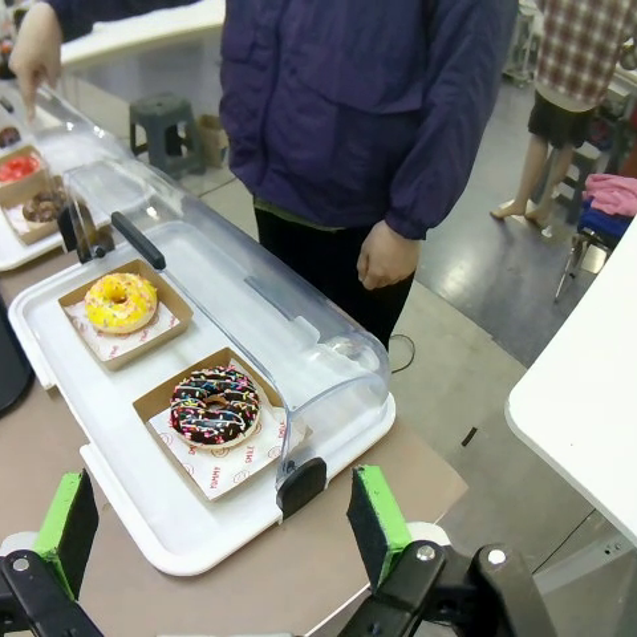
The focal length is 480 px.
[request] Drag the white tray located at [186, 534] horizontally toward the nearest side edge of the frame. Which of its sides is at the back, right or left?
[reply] right
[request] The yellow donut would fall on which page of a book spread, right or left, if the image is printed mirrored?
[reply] right
